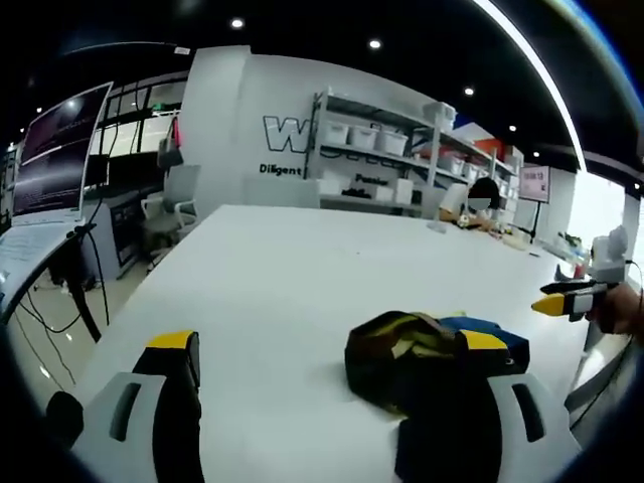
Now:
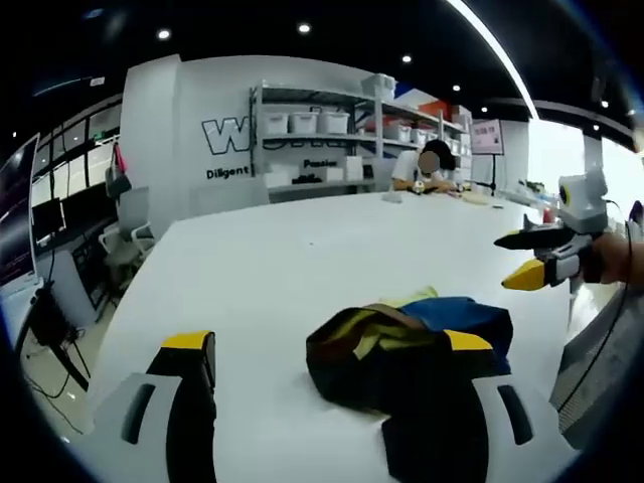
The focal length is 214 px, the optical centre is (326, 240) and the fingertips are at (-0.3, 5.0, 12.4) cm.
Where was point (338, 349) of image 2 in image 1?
[377, 344]
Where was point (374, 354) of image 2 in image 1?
[406, 357]
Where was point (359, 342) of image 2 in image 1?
[397, 343]
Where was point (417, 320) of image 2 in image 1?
[449, 332]
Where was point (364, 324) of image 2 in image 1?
[404, 328]
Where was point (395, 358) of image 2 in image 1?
[424, 365]
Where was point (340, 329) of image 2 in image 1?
[382, 328]
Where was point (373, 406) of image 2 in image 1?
[395, 403]
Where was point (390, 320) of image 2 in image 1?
[428, 327]
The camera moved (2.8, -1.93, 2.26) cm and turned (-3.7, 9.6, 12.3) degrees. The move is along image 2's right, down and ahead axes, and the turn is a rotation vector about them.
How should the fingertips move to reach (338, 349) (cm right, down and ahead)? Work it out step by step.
In image 1: (377, 344)
Lens distortion: small
Without the rotation = (377, 344) rotated by (3.7, -9.6, -12.3) degrees = (358, 316)
Shift in y = 316 - 349 = -33 px
Pixels from centre = 316 - 240 = 76 px
Depth = (focal length · move down - pixels from centre · move ahead) / shift = (214 · (-1.93) - 76 · 2.26) / (-33) = (-413.02 - 171.76) / (-33) = -584.78 / (-33) = 17.7 cm
Right of the camera ≈ 1.1 cm
Down from the camera ≈ 9.9 cm
Offset = (right, down, depth) - fingertips = (1.1, 9.9, 17.7) - (-0.3, 5.0, 12.4) = (1.4, 4.9, 5.3) cm
Between the fingers? no
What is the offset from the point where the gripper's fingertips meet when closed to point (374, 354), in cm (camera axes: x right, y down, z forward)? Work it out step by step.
In image 1: (406, 357)
Lens distortion: large, but it has little effect on this depth
Without the rotation = (406, 357) rotated by (3.7, -9.6, -12.3) degrees = (385, 320)
Shift in y = 320 - 354 = -34 px
Pixels from centre = 320 - 240 = 80 px
Depth = (focal length · move down - pixels from centre · move ahead) / shift = (214 · (-1.93) - 80 · 2.26) / (-34) = (-413.02 - 180.8) / (-34) = -593.82 / (-34) = 17.5 cm
Right of the camera ≈ 4.5 cm
Down from the camera ≈ 10.6 cm
Offset = (right, down, depth) - fingertips = (4.5, 10.6, 17.5) - (-0.3, 5.0, 12.4) = (4.8, 5.6, 5.1) cm
Between the fingers? no
